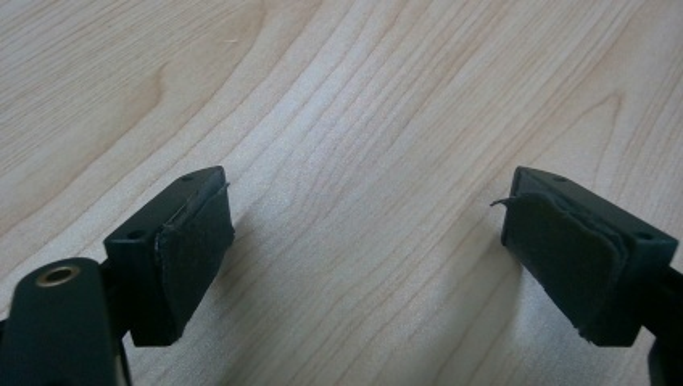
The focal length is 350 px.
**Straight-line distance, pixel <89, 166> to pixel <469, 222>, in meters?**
0.124

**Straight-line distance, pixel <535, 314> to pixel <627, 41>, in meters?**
0.119

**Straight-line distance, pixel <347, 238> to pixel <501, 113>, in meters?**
0.071

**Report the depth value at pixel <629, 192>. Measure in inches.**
4.3

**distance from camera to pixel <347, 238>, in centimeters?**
10.4

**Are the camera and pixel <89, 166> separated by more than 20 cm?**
no

